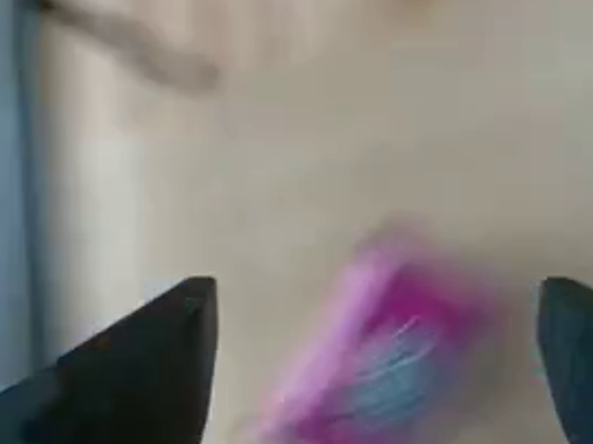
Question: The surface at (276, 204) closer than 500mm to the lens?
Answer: yep

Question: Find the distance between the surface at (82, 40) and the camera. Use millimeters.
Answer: about 475mm

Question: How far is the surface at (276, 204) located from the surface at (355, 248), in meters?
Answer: about 0.048m

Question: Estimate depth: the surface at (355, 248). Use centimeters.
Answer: about 34.5cm

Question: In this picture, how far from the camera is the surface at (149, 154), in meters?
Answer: about 0.444m

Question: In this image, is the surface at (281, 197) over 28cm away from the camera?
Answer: yep

